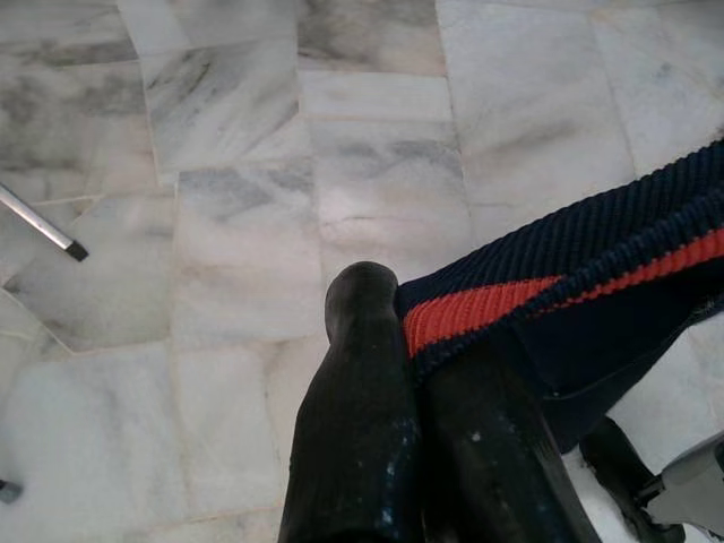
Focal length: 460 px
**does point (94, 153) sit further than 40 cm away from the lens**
yes

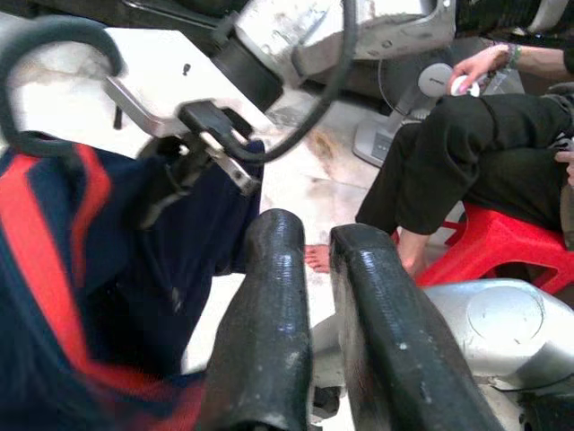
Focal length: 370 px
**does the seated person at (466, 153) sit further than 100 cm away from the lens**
no

